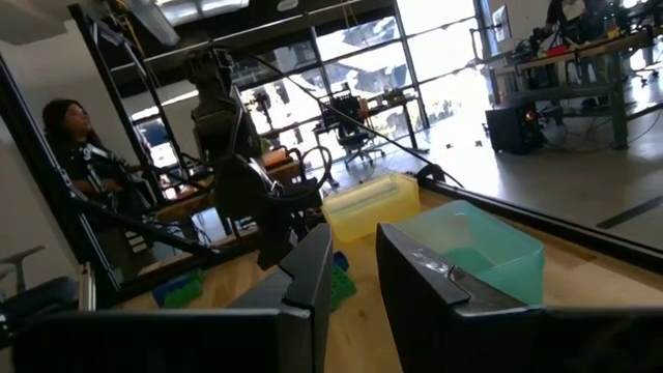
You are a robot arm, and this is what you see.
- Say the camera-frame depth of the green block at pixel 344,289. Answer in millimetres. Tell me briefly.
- Estimated at 461 millimetres.
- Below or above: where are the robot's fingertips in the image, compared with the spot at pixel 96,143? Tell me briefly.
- In the image, the robot's fingertips are below the spot at pixel 96,143.
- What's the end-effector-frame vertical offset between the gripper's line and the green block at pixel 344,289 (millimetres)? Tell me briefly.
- Just 240 millimetres down.
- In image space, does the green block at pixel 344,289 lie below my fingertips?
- Yes.
